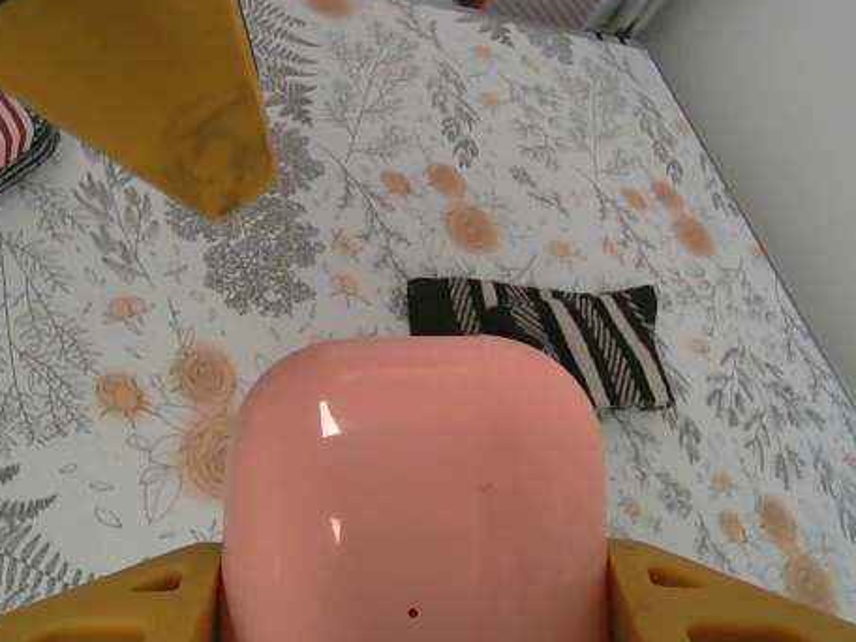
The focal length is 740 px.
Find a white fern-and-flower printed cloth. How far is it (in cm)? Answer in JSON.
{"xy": [25, 385], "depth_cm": 31.5}
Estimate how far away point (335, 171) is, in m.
0.457
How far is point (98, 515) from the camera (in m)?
0.300
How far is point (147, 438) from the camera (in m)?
0.324
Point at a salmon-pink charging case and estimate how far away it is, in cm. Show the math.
Location: (417, 520)
Edge pixels: (224, 551), (605, 551)
Apparent span = 605 - 224 = 381 px
Physical span ≈ 4.2 cm
Distance from the camera = focal length * physical span / apparent span = 740 * 4.2 / 381 = 8.2 cm
